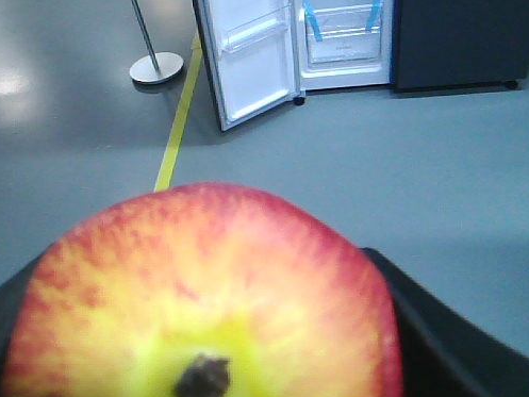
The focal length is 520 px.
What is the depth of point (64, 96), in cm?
257.9
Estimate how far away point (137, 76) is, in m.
2.541
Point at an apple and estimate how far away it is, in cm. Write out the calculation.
Location: (200, 302)
Opposite edges: (22, 303), (391, 303)
Apparent size = 391 - 22 = 369 px
Actual size: about 6.2 cm
Distance from the camera = focal length * actual size / apparent size = 520 * 6.2 / 369 = 8.7 cm
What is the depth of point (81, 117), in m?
2.393
